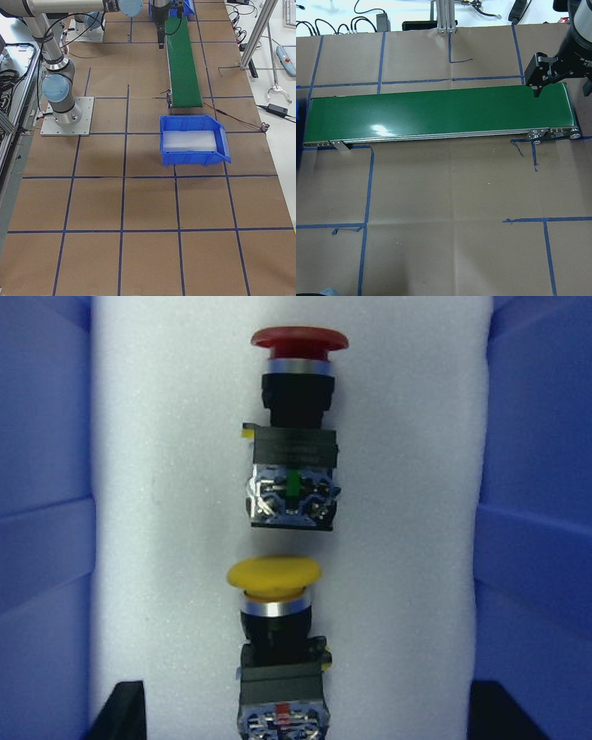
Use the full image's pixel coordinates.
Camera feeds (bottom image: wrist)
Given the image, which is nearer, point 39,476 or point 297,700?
point 39,476

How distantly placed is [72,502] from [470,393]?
0.567 feet

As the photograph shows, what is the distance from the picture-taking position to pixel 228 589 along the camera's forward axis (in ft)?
0.778

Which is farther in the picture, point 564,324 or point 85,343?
point 85,343

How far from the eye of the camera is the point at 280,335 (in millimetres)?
194

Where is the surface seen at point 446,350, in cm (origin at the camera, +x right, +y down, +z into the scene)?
(6.4, -7.2, 22.9)

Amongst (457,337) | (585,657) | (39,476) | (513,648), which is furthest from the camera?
(457,337)

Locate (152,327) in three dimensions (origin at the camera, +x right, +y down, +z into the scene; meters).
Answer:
(-0.062, -0.082, 0.224)

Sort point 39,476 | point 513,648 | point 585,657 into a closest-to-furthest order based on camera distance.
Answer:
1. point 585,657
2. point 39,476
3. point 513,648

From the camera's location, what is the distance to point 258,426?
0.660 feet

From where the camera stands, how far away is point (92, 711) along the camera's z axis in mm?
237

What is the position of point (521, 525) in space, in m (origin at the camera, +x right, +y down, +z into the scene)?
(0.082, 0.003, 0.197)

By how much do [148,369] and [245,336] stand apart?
0.045 metres

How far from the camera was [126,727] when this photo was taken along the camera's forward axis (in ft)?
0.414

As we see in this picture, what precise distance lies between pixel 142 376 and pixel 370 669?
164 millimetres

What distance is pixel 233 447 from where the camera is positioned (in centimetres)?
23.1

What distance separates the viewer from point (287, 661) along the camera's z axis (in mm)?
216

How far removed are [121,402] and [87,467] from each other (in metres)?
0.032

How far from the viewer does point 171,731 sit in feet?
0.790

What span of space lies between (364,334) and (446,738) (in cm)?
18.3

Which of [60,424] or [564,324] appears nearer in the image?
[564,324]

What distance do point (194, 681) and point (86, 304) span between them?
6.72 inches

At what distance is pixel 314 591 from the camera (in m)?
0.239
